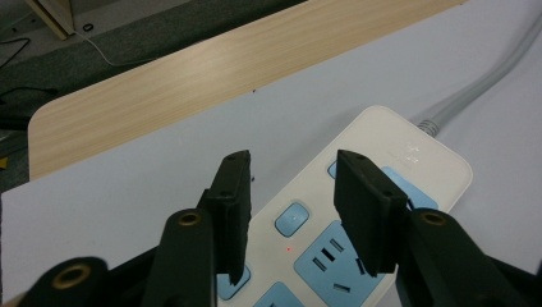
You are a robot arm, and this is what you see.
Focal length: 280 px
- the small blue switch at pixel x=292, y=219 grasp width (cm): 1.2
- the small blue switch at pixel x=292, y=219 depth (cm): 14.6
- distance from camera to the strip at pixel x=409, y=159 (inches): 6.1
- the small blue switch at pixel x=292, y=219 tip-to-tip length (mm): 19
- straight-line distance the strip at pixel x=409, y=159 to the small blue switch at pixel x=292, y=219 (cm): 7.4
